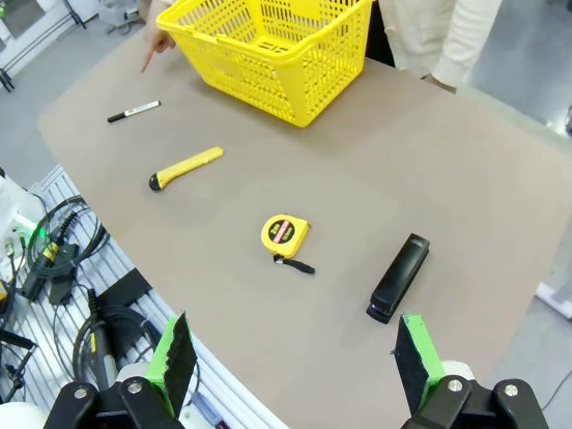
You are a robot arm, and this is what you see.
Query: What's the depth of the stapler in this frame, in inches? No need to be exact.
Result: 17 inches
Query: How much length does the stapler have, in inches? No need to be exact.
Result: 5 inches
Query: Depth to the basket, please. Give it in inches. No need to be exact.
Result: 31 inches
